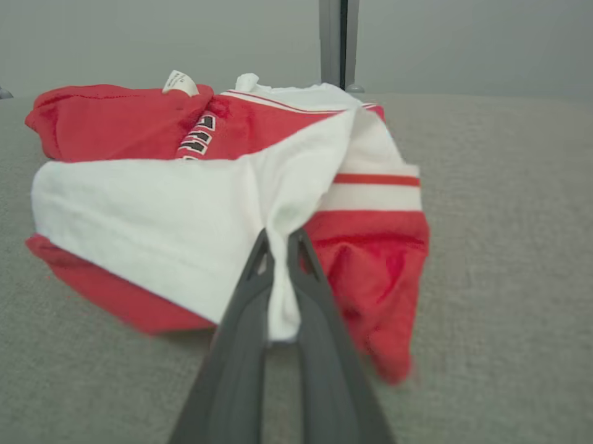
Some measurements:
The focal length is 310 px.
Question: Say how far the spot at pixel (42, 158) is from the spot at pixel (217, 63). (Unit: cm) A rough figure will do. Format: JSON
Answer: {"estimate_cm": 44}

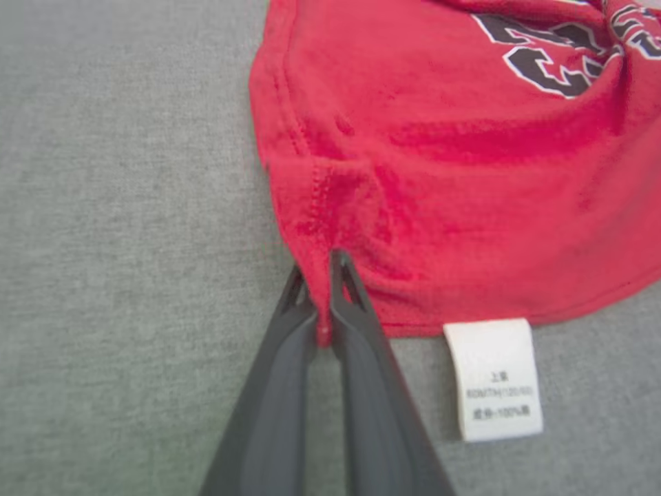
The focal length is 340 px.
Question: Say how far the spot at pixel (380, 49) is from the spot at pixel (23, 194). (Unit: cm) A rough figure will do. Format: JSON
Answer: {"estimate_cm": 16}

